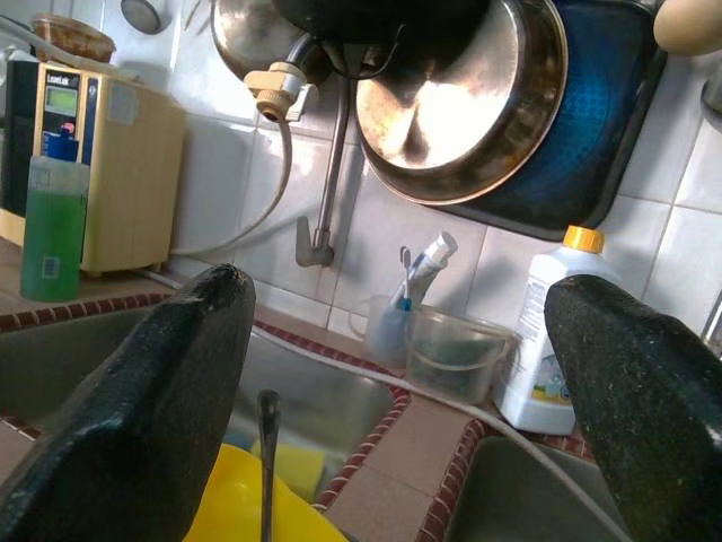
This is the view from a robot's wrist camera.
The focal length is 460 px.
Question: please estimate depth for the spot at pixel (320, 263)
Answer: 26.3 inches

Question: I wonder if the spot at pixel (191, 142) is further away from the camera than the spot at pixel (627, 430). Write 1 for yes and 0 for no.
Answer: 1

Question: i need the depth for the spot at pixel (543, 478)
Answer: 19.6 inches

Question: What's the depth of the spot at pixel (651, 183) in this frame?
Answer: 21.1 inches

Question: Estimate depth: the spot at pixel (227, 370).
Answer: 3.2 inches

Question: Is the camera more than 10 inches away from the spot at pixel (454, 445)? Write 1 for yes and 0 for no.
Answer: 1

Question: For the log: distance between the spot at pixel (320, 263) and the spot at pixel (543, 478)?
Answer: 15.4 inches

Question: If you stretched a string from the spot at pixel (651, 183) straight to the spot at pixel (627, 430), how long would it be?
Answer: 22.3 inches

